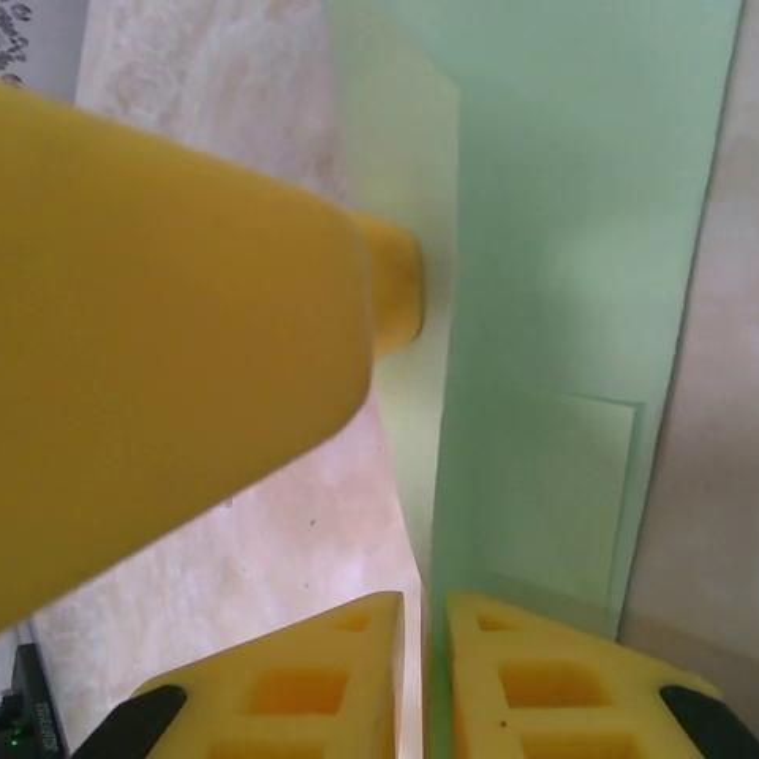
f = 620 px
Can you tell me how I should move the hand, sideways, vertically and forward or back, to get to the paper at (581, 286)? right by 0.024 m / up by 0.045 m / forward by 0.023 m
